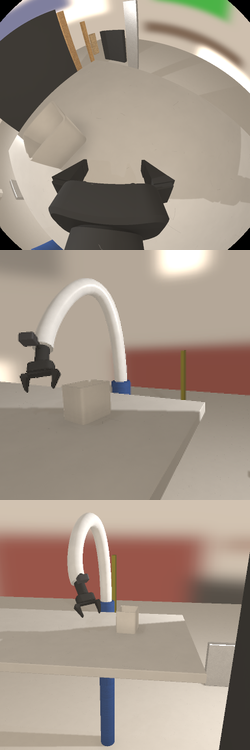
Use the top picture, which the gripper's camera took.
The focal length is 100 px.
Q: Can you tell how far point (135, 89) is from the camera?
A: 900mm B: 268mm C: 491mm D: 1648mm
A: B
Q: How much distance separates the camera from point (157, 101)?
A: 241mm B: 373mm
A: A
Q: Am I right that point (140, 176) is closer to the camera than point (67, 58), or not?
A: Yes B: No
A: A
